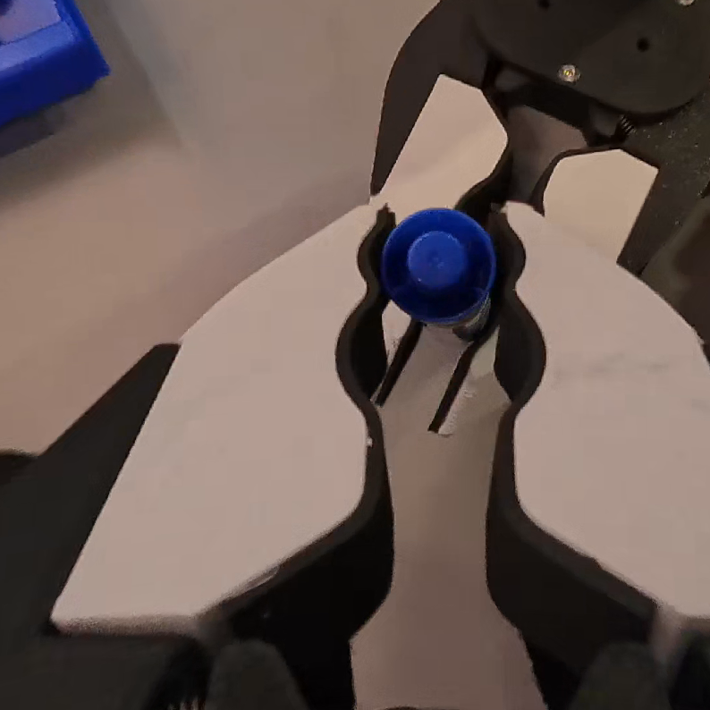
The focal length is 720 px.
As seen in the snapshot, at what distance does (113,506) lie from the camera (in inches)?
3.08

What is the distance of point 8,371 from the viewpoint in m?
0.330

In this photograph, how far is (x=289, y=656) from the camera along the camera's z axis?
75 mm

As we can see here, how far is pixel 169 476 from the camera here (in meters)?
0.081

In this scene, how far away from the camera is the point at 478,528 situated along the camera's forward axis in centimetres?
30.4
